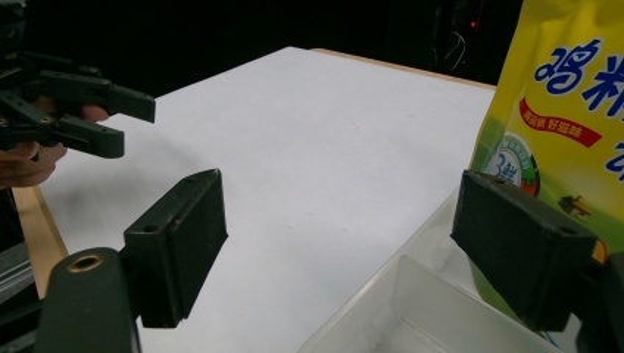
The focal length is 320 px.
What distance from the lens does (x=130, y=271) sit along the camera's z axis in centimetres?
6.6

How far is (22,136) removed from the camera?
210 millimetres

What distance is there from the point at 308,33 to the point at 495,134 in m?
1.139

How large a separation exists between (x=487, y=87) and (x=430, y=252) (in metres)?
0.335

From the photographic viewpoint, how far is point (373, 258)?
0.244 metres

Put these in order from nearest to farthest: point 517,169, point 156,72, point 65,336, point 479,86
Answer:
point 65,336, point 517,169, point 479,86, point 156,72

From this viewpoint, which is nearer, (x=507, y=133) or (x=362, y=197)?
(x=507, y=133)

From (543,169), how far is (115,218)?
344 millimetres

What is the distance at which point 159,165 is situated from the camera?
14.87 inches

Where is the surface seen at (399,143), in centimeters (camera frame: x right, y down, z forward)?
(9.9, -3.7, 35.9)

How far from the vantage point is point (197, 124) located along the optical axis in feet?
1.474

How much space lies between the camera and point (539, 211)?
0.073 m

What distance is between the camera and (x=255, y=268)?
0.249m

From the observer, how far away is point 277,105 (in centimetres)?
46.9

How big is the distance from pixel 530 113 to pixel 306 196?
200mm

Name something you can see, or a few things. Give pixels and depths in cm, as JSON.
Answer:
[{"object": "pouch", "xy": [567, 96], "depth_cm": 12.8}]

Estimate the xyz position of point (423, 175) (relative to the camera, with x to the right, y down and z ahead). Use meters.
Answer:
(0.109, 0.000, 0.311)

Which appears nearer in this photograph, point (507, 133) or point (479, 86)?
point (507, 133)
